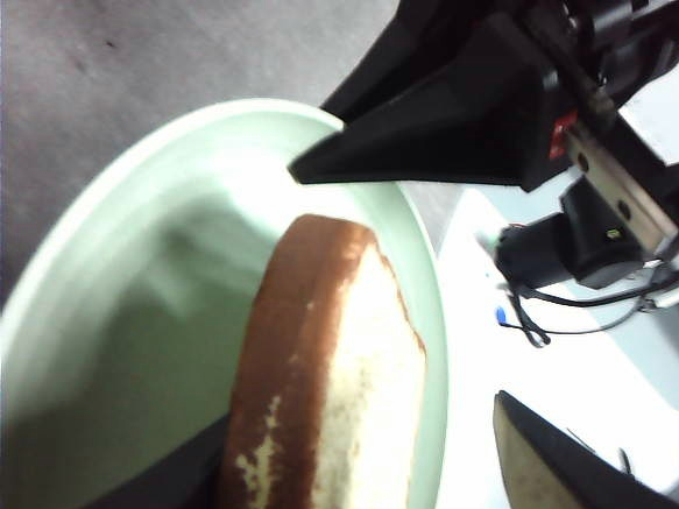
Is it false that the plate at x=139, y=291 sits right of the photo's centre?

yes

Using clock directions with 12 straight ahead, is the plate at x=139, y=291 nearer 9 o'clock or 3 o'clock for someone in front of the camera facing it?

3 o'clock

